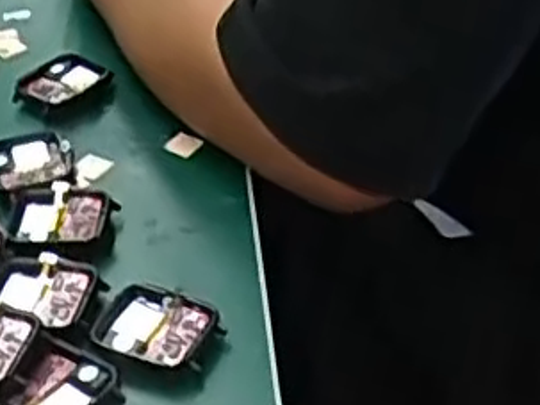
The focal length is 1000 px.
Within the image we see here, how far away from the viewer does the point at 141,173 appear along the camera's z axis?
48.4cm

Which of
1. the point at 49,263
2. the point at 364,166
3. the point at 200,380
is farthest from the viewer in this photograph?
the point at 364,166

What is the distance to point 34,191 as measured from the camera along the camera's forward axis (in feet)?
1.487

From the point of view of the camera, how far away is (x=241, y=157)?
18.42 inches

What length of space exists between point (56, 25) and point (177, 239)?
0.734 feet

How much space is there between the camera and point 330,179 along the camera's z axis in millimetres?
432

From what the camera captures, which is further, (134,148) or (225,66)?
(134,148)

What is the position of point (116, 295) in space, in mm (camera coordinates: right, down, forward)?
(-62, 38, 411)

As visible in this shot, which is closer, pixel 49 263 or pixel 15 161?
pixel 49 263

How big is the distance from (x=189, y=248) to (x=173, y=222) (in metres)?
0.020

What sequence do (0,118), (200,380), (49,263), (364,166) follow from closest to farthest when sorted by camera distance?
(200,380), (49,263), (364,166), (0,118)

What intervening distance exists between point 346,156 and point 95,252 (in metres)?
0.121

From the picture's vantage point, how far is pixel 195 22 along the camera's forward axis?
45.5 centimetres

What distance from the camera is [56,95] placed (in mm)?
521

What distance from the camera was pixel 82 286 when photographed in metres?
0.411

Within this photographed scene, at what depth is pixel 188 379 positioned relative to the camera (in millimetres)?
379

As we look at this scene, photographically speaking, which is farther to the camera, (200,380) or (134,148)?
(134,148)

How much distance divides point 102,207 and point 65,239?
26 mm

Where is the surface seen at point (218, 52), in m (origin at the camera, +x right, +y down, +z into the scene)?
(-0.022, -0.065, 0.432)

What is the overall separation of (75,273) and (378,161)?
0.144 metres

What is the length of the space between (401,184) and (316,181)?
52 mm

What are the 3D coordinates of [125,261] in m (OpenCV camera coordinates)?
(-0.063, 0.026, 0.442)

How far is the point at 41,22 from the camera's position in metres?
0.612
